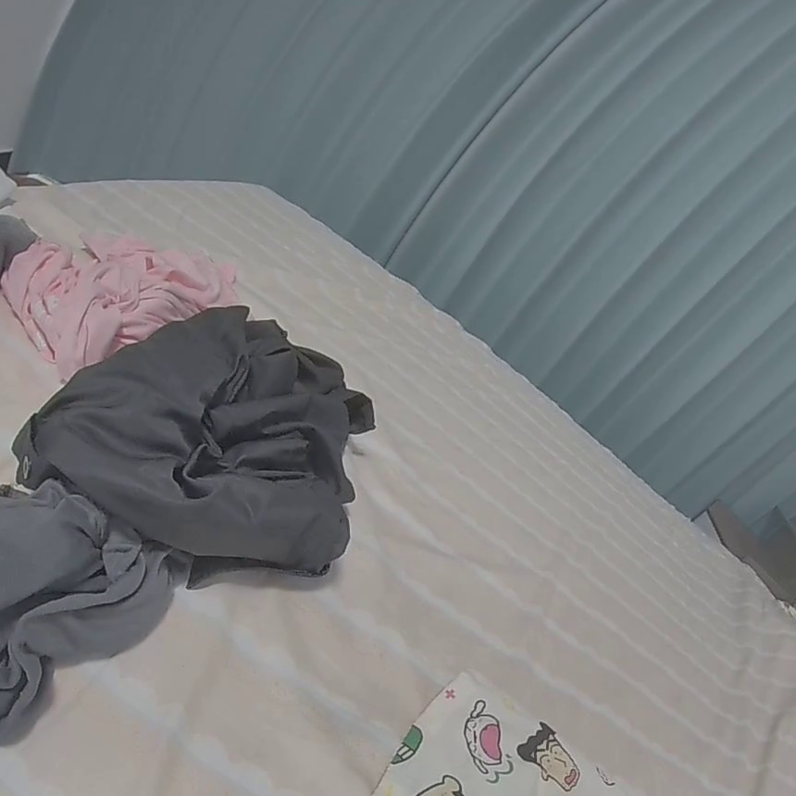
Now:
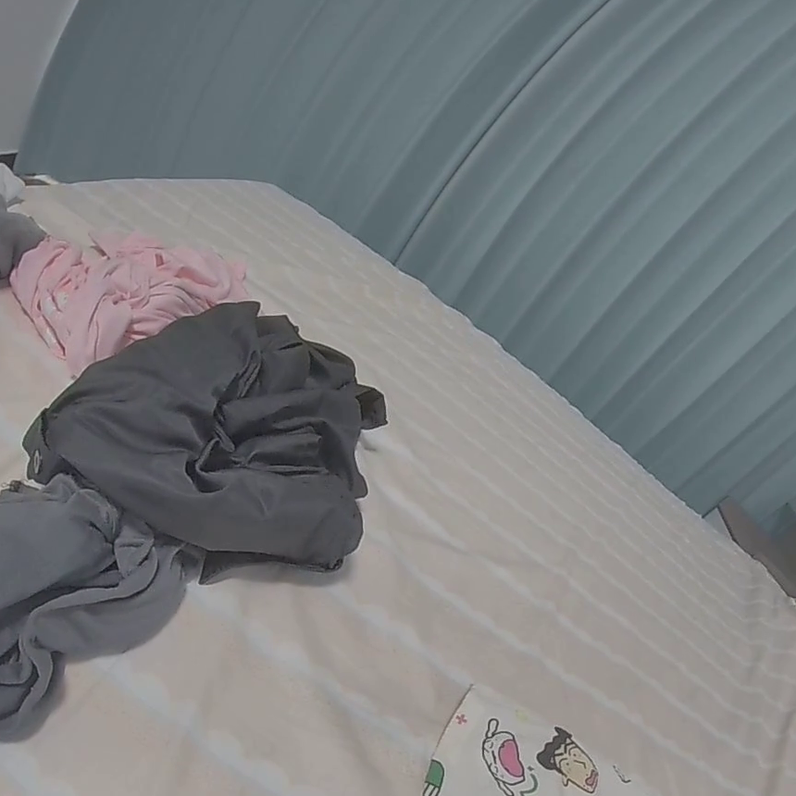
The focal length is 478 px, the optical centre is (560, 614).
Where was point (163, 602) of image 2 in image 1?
[150, 606]
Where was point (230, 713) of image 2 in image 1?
[218, 717]
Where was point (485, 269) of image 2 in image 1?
[476, 272]
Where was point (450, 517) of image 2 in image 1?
[437, 522]
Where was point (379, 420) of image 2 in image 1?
[368, 425]
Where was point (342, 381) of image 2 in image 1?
[331, 386]
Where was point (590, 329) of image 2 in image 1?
[581, 332]
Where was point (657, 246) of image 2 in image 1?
[648, 251]
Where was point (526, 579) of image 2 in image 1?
[513, 584]
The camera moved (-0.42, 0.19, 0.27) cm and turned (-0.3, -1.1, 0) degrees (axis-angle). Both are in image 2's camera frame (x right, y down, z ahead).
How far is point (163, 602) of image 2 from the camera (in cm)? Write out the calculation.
In image 1: (150, 606)
Lens distortion: too large to triangulate
Depth by eye ≈ 22.4 cm
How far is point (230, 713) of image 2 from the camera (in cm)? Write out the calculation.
In image 1: (218, 717)
Lens distortion: too large to triangulate
Depth by eye ≈ 23.9 cm
